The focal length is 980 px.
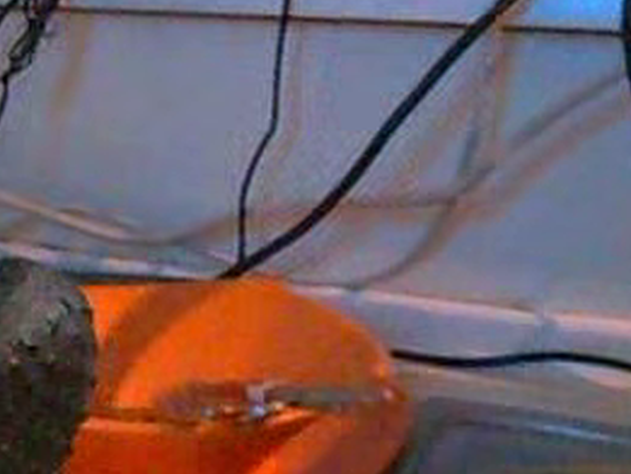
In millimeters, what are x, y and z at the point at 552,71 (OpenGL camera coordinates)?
(129, 90, -526)

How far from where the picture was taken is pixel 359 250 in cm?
60.1

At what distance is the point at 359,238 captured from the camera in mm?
597

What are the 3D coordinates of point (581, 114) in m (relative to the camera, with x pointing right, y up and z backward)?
(0.145, 0.066, -0.525)

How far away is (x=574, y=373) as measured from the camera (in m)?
0.565

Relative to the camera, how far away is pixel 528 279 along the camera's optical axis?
570mm

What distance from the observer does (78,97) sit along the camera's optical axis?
640 millimetres

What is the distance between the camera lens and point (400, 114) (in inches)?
19.32

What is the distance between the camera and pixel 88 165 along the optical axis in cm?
64.7

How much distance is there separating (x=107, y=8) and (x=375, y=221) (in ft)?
0.708

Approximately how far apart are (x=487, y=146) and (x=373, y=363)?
16.7 cm

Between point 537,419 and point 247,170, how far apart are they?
8.98 inches

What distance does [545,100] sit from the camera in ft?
1.739

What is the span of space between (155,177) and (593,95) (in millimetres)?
277

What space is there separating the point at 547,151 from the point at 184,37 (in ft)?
0.763

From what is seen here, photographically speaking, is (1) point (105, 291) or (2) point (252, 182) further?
(2) point (252, 182)

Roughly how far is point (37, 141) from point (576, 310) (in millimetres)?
370

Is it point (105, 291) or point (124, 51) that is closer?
point (105, 291)

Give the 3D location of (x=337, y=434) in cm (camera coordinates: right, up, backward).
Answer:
(1.1, -9.7, -47.7)

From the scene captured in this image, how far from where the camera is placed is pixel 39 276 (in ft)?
0.311
